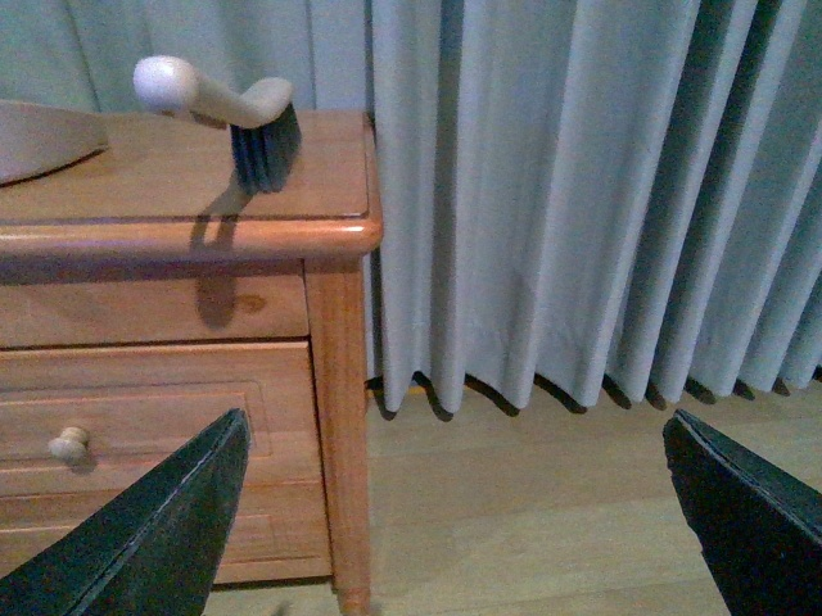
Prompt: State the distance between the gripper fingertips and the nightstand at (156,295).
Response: Estimated at 0.317 m.

